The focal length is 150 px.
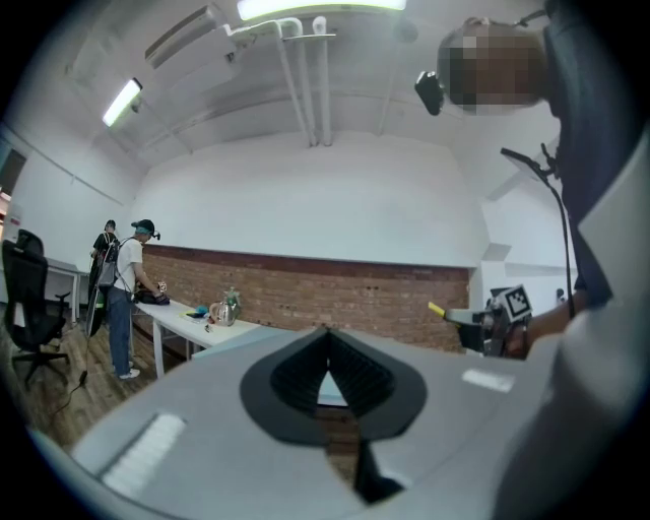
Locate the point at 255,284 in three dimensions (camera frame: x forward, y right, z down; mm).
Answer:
(1390, -677, 284)

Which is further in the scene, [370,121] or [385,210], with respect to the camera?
[370,121]

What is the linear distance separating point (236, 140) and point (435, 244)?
2783mm

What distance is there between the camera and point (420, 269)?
1.336 meters

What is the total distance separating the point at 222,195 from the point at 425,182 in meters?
2.222

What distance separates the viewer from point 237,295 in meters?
1.293

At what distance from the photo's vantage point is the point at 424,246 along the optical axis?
124.5 cm

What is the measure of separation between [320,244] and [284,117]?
1631mm

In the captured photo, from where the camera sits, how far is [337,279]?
136.2cm

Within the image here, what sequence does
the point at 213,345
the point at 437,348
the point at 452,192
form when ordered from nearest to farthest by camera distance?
the point at 213,345, the point at 437,348, the point at 452,192

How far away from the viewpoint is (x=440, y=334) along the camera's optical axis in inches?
46.69

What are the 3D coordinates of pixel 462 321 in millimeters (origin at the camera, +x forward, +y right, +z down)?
(251, 293, 142)

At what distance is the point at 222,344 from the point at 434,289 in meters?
1.751

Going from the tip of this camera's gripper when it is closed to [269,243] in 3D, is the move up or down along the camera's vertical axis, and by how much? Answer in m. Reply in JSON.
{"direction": "up", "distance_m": 0.162}

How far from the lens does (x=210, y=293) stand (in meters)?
1.395

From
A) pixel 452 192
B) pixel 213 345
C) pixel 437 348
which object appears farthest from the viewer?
pixel 452 192

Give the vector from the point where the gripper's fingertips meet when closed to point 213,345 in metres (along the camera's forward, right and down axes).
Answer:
(0.610, -0.676, 0.487)

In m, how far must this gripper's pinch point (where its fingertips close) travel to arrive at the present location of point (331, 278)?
1.266

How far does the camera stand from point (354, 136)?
1.573m

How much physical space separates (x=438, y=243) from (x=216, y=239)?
7.076ft

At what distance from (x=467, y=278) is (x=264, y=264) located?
2.102 meters

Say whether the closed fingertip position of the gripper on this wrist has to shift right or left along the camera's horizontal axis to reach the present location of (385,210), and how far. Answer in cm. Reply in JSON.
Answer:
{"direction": "right", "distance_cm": 53.7}

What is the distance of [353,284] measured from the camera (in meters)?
1.343

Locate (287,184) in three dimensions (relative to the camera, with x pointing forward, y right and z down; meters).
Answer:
(1.457, -0.385, -0.720)

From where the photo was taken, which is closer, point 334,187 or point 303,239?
point 303,239

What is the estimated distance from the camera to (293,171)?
4.894ft
